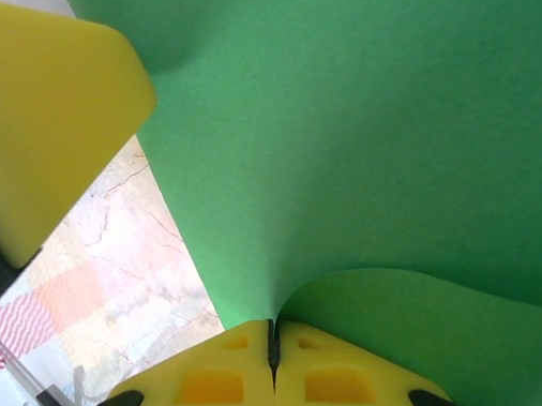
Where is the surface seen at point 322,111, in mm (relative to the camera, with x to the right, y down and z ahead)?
(8, -14, 65)

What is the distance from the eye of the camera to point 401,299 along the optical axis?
0.069 m

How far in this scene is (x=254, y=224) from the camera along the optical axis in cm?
8.8

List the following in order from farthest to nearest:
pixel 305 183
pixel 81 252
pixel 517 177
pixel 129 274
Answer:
pixel 81 252
pixel 129 274
pixel 305 183
pixel 517 177

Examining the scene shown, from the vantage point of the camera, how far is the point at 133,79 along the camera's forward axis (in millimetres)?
72

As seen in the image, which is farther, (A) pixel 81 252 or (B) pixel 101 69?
(A) pixel 81 252

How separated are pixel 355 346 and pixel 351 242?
20 millimetres

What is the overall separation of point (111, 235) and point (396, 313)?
0.104 metres

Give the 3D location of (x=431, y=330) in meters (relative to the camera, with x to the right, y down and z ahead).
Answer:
(0.025, 0.020, 0.066)

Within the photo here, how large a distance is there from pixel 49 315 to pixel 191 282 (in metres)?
0.194

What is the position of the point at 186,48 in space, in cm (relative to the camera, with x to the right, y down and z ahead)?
(-1.6, -2.9, 7.8)

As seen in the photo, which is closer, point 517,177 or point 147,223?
point 517,177

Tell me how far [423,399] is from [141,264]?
0.321 feet

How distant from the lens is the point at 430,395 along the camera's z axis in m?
0.062

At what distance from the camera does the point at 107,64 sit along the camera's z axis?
0.067 meters

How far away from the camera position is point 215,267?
0.349 feet

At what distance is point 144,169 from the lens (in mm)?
110

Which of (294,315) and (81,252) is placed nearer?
(294,315)

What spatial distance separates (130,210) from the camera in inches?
4.92

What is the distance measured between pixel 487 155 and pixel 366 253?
26 mm

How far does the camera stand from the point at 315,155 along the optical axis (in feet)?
0.230

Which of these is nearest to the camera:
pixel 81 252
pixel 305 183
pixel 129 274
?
pixel 305 183

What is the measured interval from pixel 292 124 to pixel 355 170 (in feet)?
0.043
